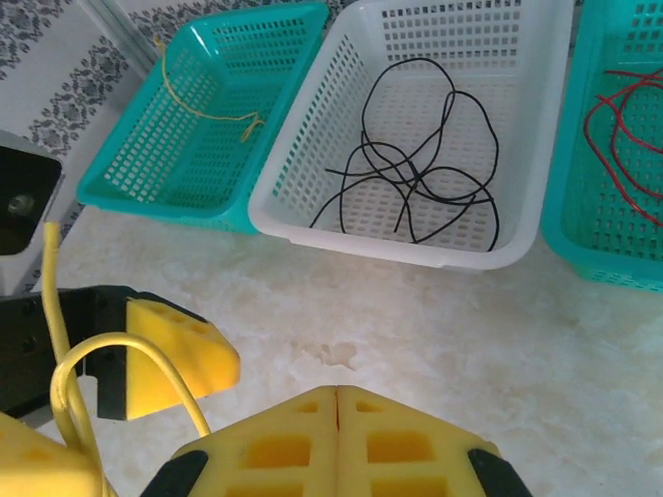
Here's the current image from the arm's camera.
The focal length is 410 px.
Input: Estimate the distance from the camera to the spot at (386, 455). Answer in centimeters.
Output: roughly 7.2 cm
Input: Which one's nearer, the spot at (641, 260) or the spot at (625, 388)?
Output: the spot at (641, 260)
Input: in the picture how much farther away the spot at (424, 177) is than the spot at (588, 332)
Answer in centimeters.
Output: roughly 12.0 cm
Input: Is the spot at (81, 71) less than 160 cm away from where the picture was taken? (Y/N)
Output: Y
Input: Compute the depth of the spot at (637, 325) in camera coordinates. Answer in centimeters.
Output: roughly 34.5 cm
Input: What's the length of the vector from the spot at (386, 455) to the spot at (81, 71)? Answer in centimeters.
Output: roughly 86.4 cm
